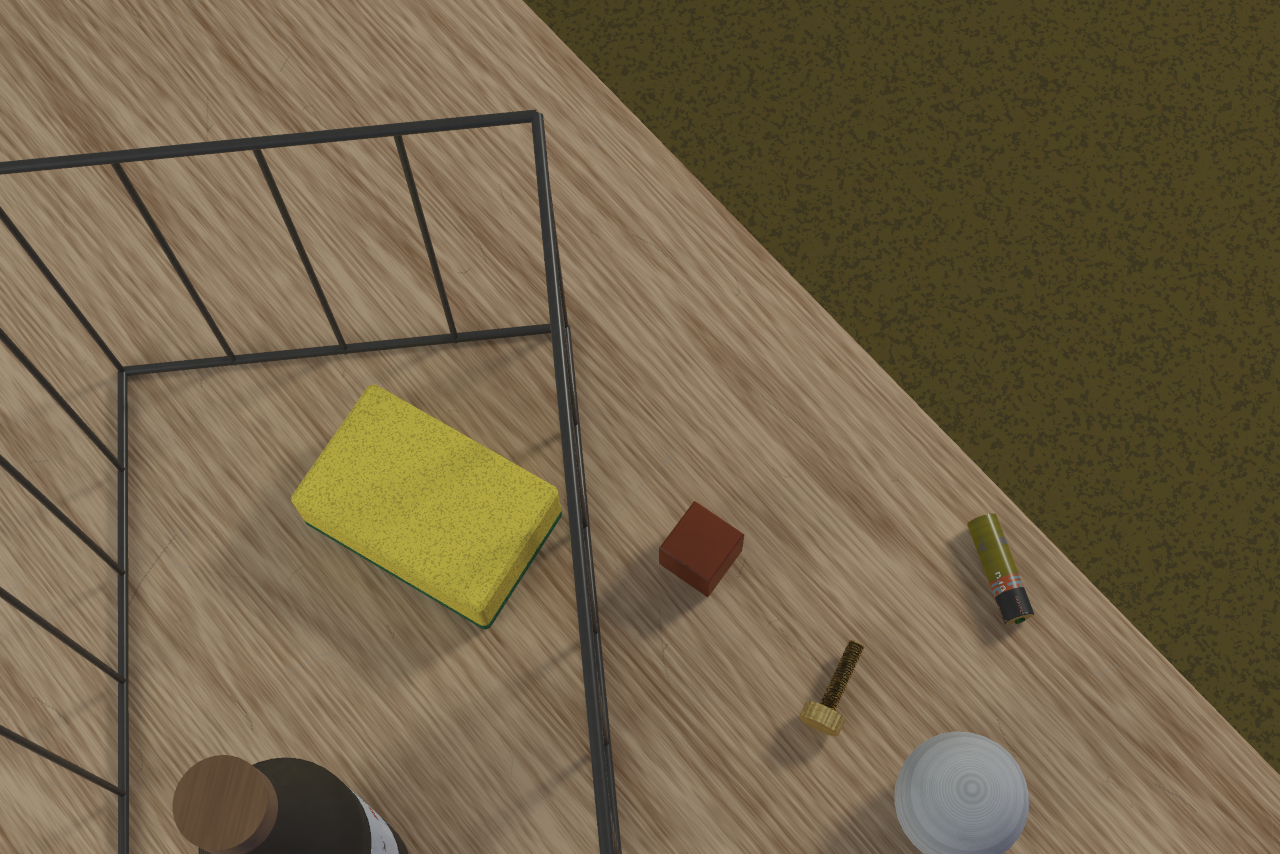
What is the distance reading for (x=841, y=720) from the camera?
0.784m

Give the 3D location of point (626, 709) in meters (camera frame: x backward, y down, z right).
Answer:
(-0.801, 0.128, -0.006)

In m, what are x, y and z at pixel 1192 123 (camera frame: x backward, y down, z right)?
(-1.956, -0.336, 0.612)

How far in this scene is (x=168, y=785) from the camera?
0.792 metres

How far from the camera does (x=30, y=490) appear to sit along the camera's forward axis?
70.2cm

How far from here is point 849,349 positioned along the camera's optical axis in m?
0.860

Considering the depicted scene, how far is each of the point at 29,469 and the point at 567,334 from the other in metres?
0.265

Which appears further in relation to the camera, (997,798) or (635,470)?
(635,470)

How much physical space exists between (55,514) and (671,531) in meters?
0.266

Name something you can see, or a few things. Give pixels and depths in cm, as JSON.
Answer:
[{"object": "ball", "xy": [961, 796], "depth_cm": 73.0}, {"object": "sponge", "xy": [428, 505], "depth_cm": 79.8}]

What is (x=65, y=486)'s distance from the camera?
2.762ft

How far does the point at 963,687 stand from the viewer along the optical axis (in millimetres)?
802

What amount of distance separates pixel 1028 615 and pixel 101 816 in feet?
1.398

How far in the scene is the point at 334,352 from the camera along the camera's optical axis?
859mm

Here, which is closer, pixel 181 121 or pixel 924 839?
pixel 924 839

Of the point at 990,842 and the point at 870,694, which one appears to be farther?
the point at 870,694

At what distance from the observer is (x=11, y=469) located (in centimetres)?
67.9

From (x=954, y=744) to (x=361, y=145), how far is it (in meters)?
0.422
